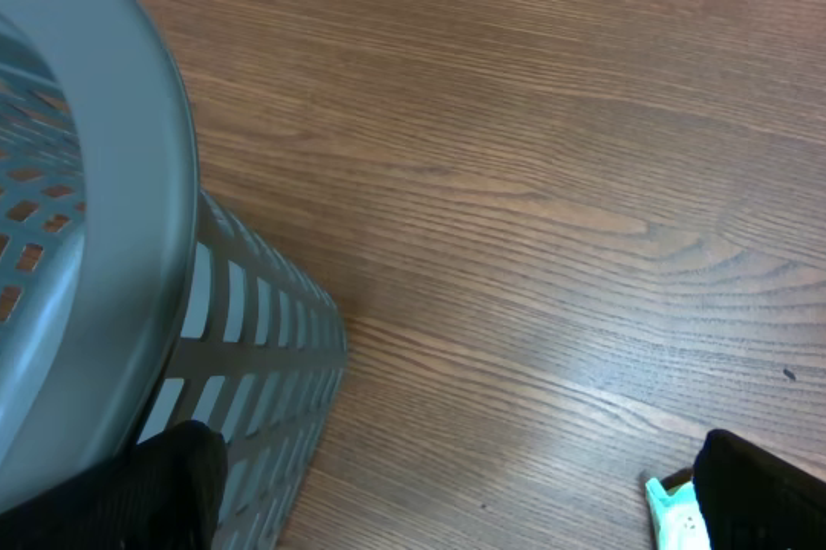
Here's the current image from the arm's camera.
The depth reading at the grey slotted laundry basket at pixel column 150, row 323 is 82 mm.
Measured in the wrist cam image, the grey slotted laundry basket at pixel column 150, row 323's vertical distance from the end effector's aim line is 29 mm up.
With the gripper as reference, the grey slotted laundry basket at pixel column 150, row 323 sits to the left.
